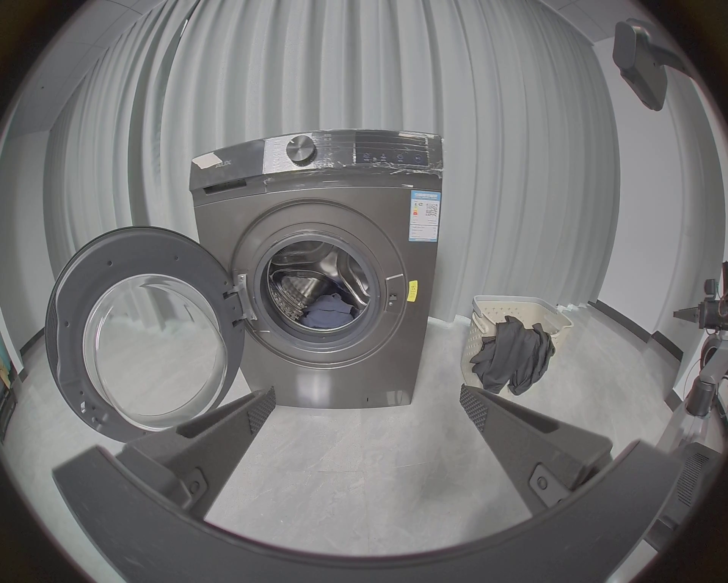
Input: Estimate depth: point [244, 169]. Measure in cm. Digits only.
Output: 34.0
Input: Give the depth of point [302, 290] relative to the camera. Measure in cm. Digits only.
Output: 79.6
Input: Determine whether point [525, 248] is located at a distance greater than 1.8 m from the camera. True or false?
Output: False
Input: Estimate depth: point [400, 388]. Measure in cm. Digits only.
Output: 61.5
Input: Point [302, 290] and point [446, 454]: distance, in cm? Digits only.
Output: 79.9
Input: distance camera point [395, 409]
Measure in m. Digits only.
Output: 0.669
